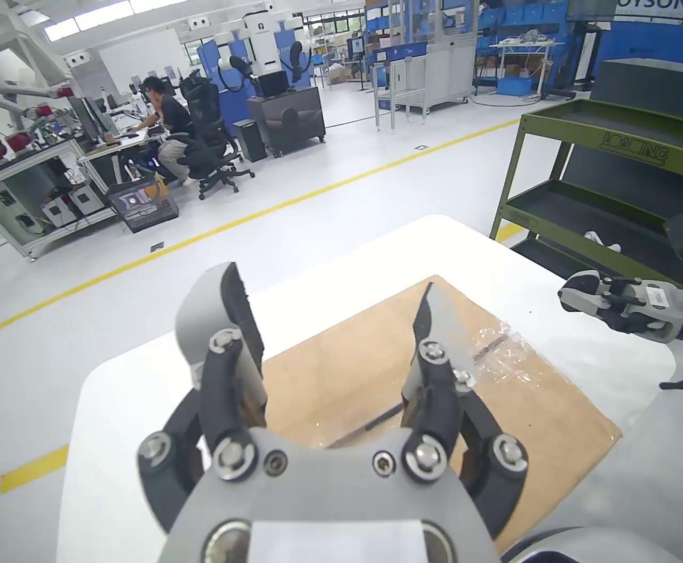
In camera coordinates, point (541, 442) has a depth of 200 millimetres.
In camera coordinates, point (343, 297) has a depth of 576 millimetres.
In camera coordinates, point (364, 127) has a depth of 3814 millimetres.
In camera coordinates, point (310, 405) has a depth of 257 millimetres.
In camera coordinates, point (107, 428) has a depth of 439 millimetres.
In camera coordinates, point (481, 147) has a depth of 2657 millimetres.
